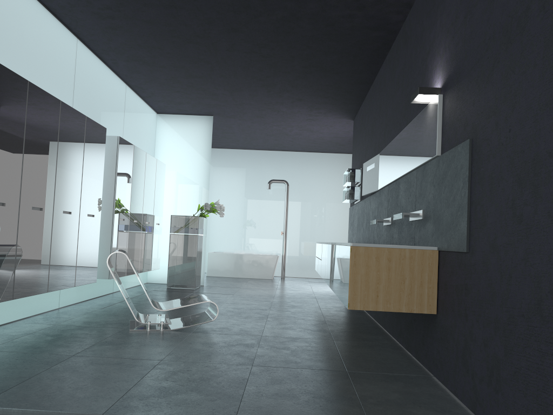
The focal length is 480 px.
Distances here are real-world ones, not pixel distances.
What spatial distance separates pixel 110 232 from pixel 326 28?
4.32m

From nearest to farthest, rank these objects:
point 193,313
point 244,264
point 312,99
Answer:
point 193,313
point 312,99
point 244,264

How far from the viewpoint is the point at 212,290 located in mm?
9632

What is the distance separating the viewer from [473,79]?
3.40 metres

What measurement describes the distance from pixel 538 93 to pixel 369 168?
194 inches

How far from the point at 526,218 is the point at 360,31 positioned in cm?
428

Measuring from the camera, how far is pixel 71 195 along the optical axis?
592 cm

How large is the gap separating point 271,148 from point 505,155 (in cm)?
1155

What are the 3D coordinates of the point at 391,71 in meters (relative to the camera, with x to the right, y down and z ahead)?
(1.55, -1.98, 6.45)

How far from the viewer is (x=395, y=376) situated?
396cm

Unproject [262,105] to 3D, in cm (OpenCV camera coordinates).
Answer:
(-28, -227, 970)

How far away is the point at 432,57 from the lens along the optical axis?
14.7ft

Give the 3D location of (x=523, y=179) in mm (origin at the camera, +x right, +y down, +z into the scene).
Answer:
(1340, -210, 2597)

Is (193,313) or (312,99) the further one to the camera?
(312,99)

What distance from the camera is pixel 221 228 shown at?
1439cm

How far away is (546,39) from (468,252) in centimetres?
148

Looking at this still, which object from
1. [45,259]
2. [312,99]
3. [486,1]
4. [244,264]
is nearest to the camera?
[486,1]

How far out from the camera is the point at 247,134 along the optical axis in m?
12.5

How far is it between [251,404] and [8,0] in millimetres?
4876

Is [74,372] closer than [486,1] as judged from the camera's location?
No

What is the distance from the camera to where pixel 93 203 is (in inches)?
258

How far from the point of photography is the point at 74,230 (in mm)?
6033

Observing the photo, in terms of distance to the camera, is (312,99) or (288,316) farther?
(312,99)
